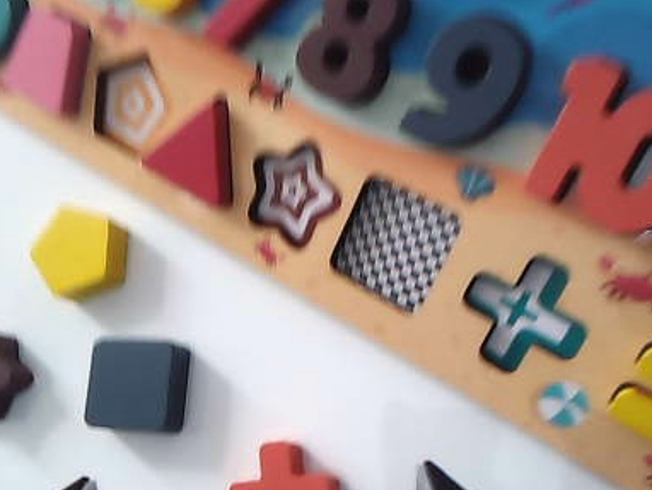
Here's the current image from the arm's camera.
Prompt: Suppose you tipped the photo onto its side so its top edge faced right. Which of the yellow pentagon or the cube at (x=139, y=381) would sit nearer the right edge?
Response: the yellow pentagon

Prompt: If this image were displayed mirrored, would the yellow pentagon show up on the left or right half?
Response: right

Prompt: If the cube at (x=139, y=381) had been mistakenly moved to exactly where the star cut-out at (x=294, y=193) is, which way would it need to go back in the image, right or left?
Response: left

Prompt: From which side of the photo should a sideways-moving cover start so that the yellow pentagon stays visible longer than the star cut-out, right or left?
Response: right

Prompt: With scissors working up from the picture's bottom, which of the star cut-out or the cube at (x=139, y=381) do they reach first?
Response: the cube

